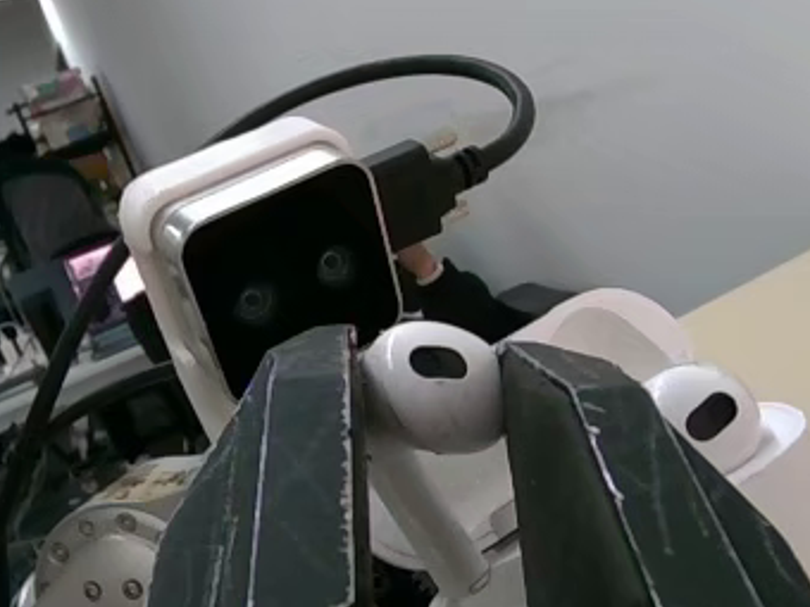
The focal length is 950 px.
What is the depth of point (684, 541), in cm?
6.4
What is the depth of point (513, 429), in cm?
9.6
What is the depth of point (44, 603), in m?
0.250
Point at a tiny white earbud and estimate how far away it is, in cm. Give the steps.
Location: (430, 372)
Edge pixels: (432, 322), (432, 451)
Span in the image = 451 - 322 = 129 px
True span ≈ 1.4 cm
Distance = focal length * true span / span in the image = 950 * 1.4 / 129 = 10.3 cm
